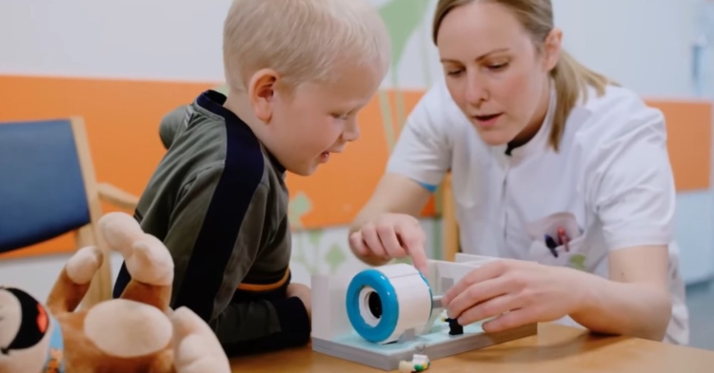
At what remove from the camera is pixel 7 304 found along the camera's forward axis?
432 millimetres

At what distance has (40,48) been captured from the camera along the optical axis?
4.86 feet

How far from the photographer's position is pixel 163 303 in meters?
0.50

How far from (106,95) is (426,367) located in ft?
3.72

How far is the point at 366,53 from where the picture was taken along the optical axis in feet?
2.37

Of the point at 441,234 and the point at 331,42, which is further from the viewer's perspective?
the point at 441,234

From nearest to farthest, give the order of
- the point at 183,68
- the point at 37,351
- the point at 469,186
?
the point at 37,351, the point at 469,186, the point at 183,68

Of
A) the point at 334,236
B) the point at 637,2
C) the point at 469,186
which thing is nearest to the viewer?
the point at 469,186

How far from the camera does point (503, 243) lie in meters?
1.37

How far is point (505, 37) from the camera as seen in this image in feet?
3.80

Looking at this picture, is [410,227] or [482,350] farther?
[410,227]

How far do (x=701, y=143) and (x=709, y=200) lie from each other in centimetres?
31

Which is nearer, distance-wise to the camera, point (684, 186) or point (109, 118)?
point (109, 118)

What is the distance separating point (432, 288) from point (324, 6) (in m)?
0.35

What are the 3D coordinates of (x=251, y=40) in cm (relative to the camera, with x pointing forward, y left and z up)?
(72, 11, 15)

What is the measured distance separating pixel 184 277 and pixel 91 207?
73 centimetres

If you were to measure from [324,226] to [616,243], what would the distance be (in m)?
1.02

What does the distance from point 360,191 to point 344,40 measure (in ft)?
4.43

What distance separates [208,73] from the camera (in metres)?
1.72

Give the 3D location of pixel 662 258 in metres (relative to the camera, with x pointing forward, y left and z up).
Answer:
(1.04, -0.44, -0.10)

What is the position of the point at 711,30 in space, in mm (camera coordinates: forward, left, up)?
(3199, -1583, 695)

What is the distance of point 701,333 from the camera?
256 cm

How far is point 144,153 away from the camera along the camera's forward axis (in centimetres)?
163
